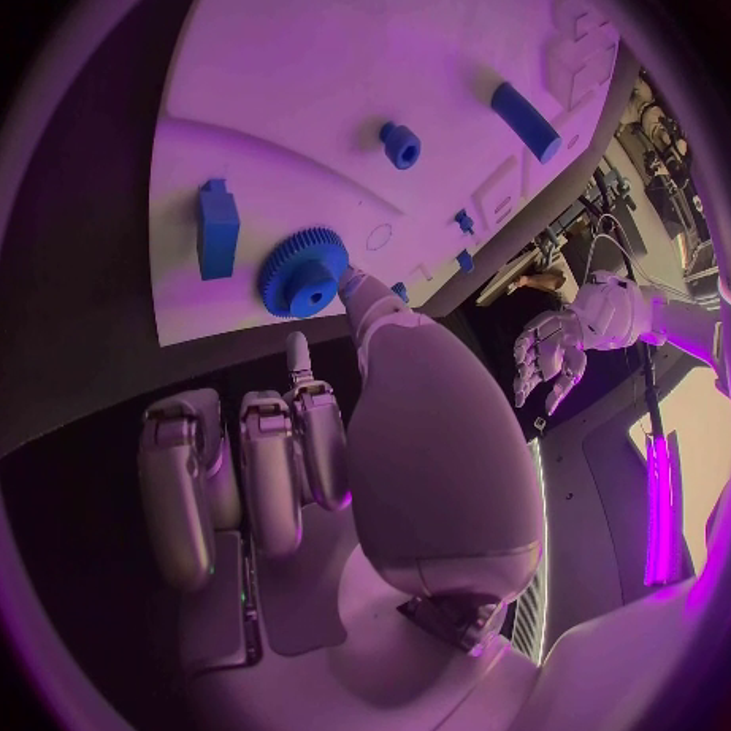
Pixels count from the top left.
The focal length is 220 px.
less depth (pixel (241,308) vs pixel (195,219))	pixel (195,219)
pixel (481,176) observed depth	14 centimeters
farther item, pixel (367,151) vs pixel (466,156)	pixel (466,156)
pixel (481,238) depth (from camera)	27 centimeters
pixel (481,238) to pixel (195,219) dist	33 centimeters
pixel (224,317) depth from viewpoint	12 centimeters
